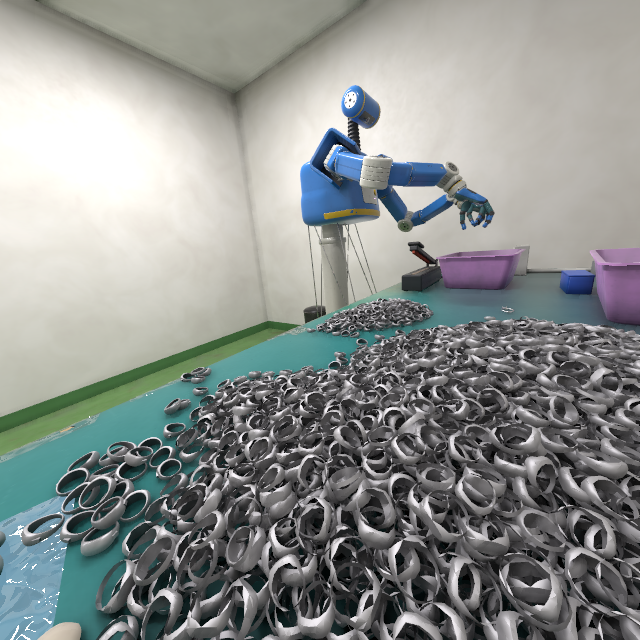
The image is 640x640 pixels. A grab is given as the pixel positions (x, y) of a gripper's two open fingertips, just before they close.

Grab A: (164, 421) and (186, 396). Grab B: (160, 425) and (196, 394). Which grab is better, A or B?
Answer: A

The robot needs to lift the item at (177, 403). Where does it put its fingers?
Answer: [[166, 420], [185, 397]]

